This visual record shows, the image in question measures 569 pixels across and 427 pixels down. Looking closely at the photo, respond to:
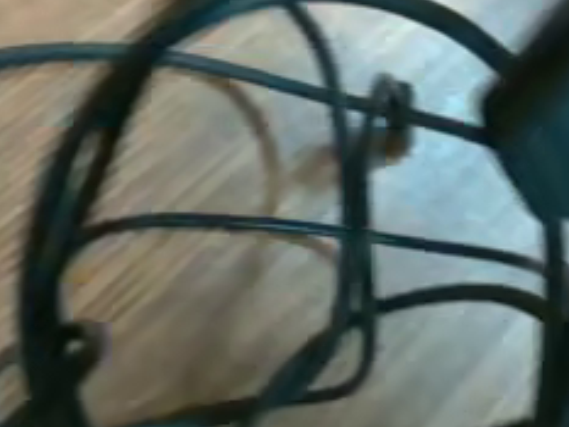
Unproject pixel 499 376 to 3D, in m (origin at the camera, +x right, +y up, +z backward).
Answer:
(0.065, -0.049, -0.235)

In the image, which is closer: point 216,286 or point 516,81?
point 516,81

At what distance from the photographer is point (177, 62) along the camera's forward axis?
0.717ft

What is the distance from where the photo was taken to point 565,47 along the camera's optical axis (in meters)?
0.085

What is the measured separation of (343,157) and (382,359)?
0.059 m

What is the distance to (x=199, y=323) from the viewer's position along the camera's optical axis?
0.672 feet

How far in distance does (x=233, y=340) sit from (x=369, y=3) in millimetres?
107

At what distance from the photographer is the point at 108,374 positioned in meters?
0.194

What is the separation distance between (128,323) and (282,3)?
0.338ft

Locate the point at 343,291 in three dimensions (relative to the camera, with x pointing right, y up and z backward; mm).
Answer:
(17, -22, -222)

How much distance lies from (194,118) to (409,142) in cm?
6.7

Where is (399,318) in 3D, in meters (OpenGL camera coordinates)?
(0.033, -0.030, -0.226)

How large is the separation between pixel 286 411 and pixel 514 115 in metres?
0.138

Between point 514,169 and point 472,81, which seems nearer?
point 514,169

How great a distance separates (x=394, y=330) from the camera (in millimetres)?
225

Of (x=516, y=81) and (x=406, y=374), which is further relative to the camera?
(x=406, y=374)

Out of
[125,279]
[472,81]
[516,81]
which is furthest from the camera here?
[472,81]

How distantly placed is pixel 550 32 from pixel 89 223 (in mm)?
139

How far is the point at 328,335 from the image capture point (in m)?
0.217

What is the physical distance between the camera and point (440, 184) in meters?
0.242

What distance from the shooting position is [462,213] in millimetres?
243

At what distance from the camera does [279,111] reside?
0.228 metres

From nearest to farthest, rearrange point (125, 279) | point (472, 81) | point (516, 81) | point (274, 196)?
point (516, 81) < point (125, 279) < point (274, 196) < point (472, 81)
